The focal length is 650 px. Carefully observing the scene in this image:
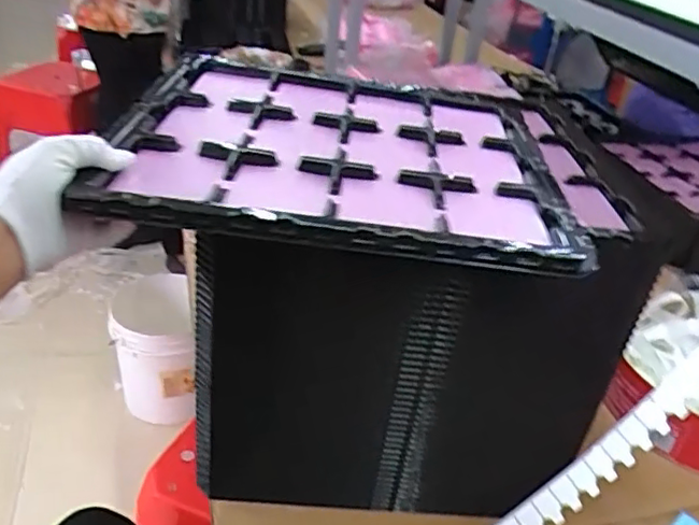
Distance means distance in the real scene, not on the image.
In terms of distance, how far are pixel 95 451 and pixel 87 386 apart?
16.4 centimetres

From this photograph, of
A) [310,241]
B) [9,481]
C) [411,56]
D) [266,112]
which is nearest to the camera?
[310,241]

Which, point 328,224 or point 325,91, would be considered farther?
point 325,91

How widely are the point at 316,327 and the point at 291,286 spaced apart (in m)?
0.055

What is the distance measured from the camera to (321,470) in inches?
24.87

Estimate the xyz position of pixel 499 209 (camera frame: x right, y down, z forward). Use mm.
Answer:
(116, -41, 502)

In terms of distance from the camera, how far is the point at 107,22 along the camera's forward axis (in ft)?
4.460

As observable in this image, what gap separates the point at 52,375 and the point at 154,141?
49.99 inches

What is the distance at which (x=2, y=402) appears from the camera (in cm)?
152.6

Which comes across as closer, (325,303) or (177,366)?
(325,303)

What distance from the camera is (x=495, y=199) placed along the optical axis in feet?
1.688

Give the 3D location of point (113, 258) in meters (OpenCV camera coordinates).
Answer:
(-0.669, -0.011, 1.837)

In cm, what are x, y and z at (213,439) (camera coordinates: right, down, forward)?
(-12.6, 16.3, 59.9)

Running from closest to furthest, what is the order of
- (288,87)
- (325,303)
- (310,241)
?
1. (310,241)
2. (325,303)
3. (288,87)

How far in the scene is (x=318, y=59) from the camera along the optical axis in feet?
5.133

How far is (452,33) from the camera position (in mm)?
1757

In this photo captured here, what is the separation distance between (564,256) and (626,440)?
213 millimetres

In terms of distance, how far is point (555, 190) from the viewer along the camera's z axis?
527mm

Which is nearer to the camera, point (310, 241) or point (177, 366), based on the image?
point (310, 241)

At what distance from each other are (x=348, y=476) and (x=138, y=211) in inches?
13.81

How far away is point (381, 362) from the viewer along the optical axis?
54.9 centimetres

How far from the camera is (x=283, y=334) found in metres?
0.515

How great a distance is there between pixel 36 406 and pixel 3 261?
1.311m
